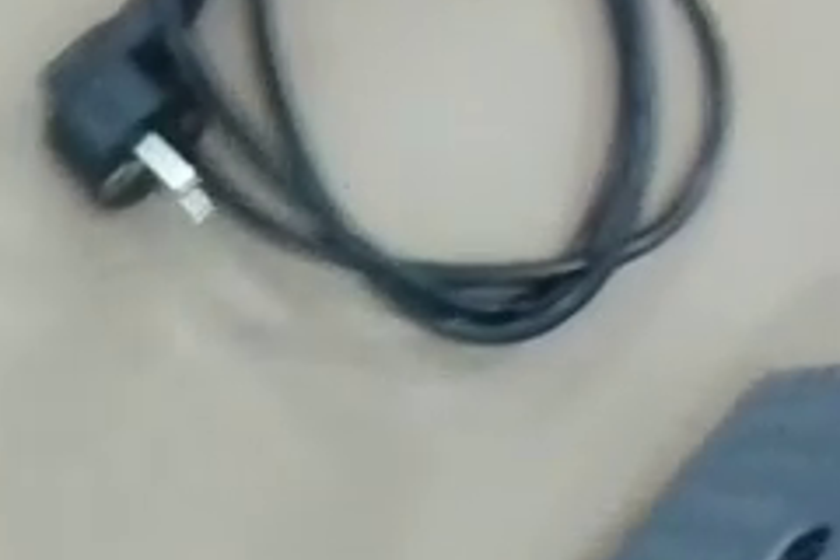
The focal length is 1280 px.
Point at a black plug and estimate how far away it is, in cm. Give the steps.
Location: (117, 124)
Edge pixels: (62, 161), (186, 105)
Span in pixels = √((186 − 62)² + (161 − 105)²) = 136 px
True span ≈ 3.4 cm
Depth = focal length × true span ÷ span in pixels = 1280 × 3.4 ÷ 136 = 32.0 cm
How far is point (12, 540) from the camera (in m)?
0.335
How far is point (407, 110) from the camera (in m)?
0.337
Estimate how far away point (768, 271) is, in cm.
35.6
